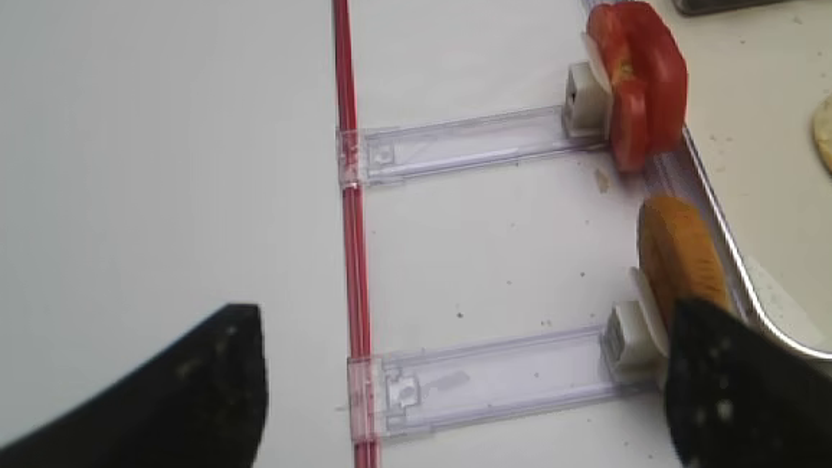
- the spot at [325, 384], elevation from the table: 0.000m.
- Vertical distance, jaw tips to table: 0.211m.
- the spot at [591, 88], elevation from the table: 0.043m.
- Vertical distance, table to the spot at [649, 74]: 0.063m.
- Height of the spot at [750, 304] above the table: 0.022m.
